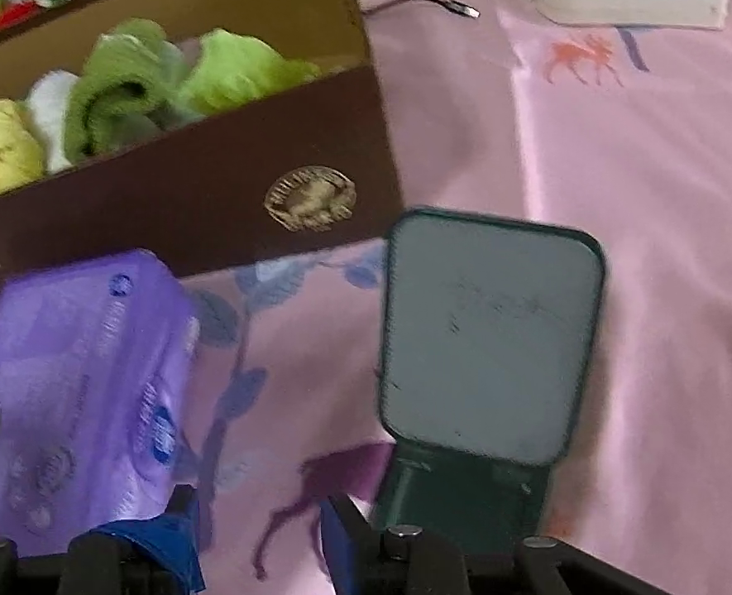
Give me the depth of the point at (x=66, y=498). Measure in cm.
21.2 cm
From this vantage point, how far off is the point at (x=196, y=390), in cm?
30.4 cm
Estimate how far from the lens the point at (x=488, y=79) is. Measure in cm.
41.3 cm
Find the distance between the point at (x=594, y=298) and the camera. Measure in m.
0.179 m
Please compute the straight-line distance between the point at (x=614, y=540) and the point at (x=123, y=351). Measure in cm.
22.5 cm
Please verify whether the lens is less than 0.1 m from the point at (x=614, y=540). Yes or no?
No
